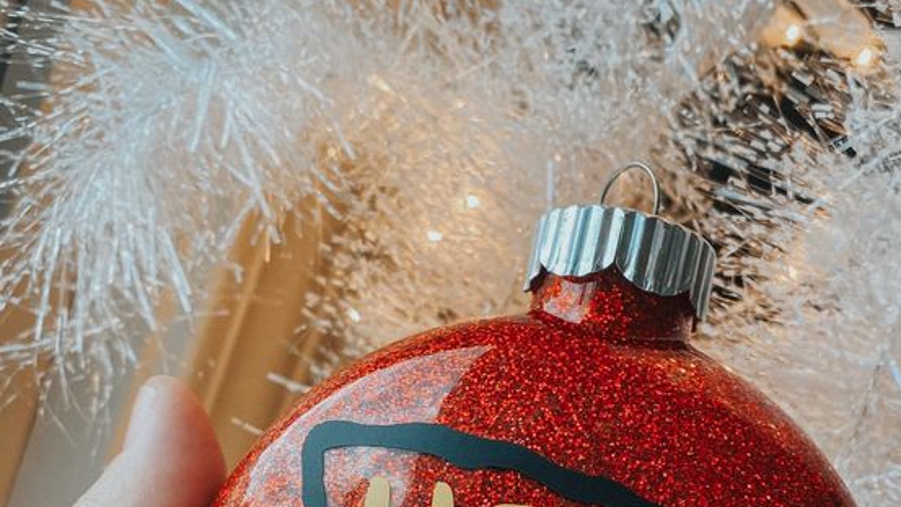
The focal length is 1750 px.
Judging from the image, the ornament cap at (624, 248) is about 2.3 cm long.
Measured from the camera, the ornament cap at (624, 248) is 21.5 cm away.
